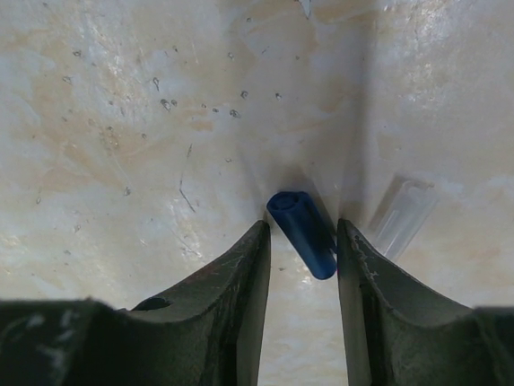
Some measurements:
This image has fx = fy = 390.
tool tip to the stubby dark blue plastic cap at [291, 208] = 0.017 metres
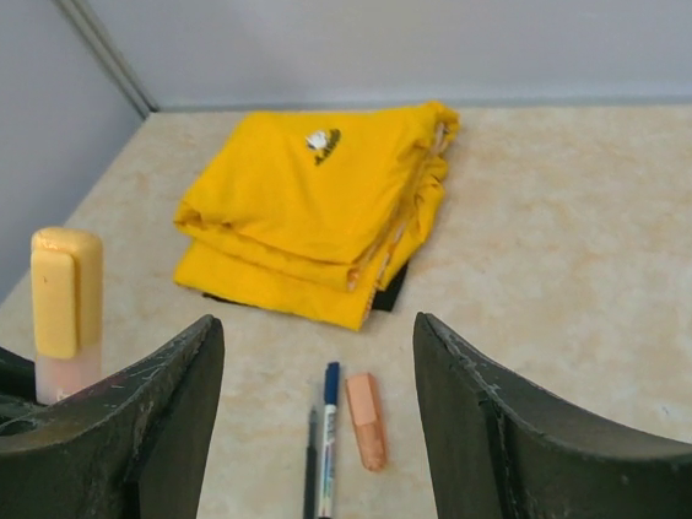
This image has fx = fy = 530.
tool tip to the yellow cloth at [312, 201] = 0.447 metres
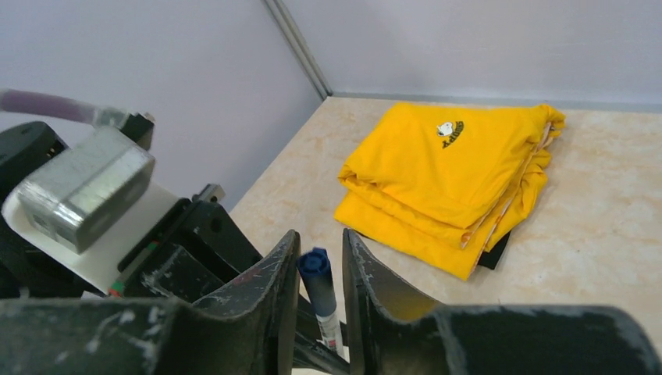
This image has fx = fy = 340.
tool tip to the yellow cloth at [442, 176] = 0.400 metres
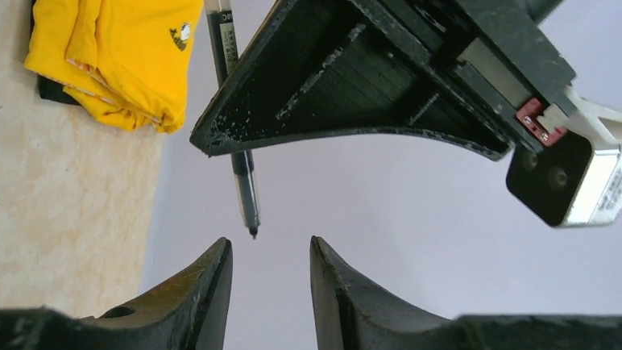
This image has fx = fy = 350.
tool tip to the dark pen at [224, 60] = 0.077 metres
